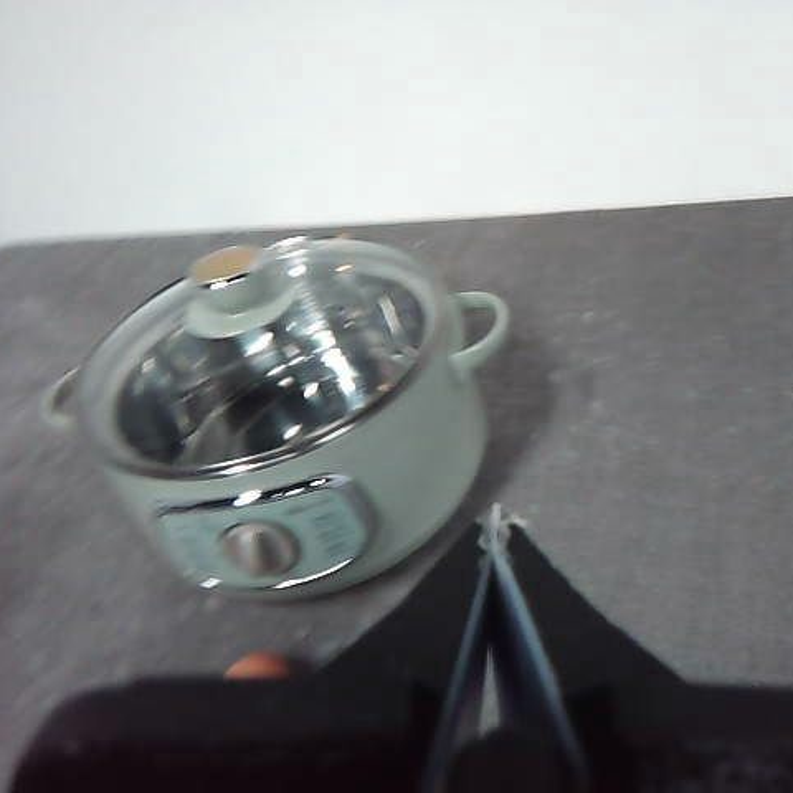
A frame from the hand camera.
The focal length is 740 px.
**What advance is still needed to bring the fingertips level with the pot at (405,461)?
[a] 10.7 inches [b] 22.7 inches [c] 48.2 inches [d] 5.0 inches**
[a]

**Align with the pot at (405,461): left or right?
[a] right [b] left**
[b]

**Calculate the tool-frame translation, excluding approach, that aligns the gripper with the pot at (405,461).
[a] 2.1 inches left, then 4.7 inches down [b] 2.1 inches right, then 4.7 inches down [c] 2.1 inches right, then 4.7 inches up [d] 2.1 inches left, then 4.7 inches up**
[a]

